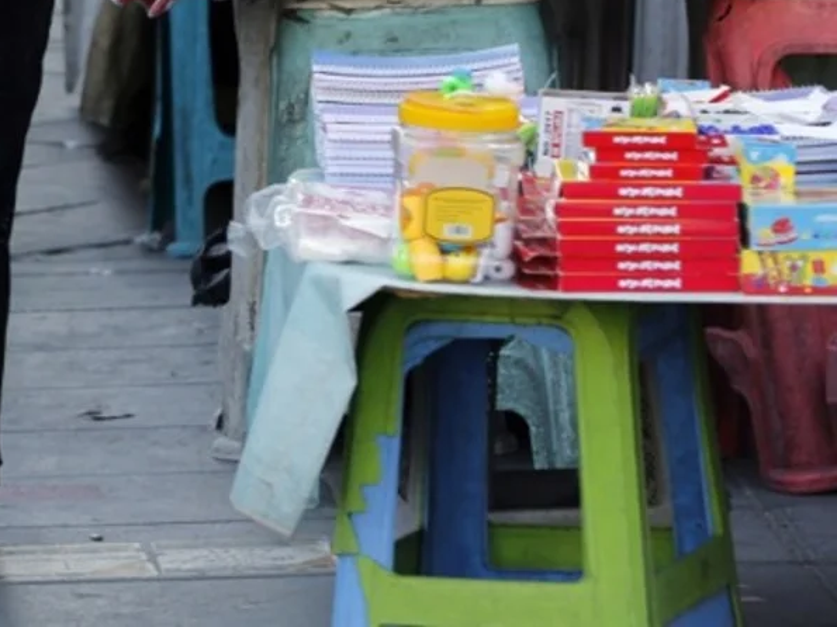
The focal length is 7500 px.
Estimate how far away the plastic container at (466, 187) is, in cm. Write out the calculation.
Endpoints: (458, 91), (458, 283)
True size ≈ 22.6 cm
Size in the image = 283 - 91 = 192 px
Distance = focal length · true size / size in the image = 7500 · 22.6 / 192 = 882.8 cm
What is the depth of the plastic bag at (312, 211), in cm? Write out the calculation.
Endpoints: (245, 216), (395, 221)
True size ≈ 18.4 cm
Size in the image = √((395 - 245)² + (221 - 216)²) = 150 px
Distance = focal length · true size / size in the image = 7500 · 18.4 / 150 = 920.0 cm
